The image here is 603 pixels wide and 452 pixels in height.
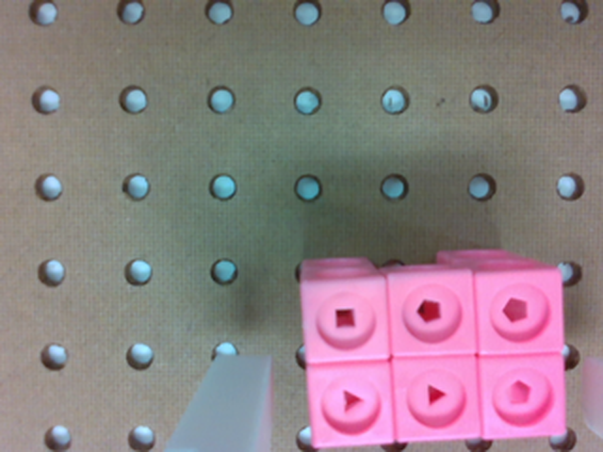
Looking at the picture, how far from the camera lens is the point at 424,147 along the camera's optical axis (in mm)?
168

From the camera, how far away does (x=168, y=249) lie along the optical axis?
0.558ft

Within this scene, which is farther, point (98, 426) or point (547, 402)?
point (98, 426)

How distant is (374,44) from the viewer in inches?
6.53

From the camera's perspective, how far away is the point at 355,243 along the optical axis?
0.170m

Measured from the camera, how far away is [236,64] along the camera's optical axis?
0.546 feet

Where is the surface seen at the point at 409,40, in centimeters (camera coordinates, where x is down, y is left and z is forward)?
(-5.3, -3.0, 16.6)

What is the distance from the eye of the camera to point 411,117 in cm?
16.7

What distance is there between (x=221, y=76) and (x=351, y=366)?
0.294 feet

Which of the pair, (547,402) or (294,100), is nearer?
(547,402)

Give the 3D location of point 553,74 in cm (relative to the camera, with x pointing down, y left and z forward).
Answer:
(-4.3, -7.1, 16.6)

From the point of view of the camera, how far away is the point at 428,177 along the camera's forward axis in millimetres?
168

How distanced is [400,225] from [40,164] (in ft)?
0.348

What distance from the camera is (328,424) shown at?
0.440ft

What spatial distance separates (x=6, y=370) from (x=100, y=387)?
2.8 centimetres

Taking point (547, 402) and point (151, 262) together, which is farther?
point (151, 262)

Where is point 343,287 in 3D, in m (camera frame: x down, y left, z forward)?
(0.014, -0.009, 0.131)

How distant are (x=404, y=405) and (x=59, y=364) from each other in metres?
0.104

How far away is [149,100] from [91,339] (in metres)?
0.072

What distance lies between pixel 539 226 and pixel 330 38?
8.1 centimetres

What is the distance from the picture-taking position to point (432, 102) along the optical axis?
16.7 centimetres
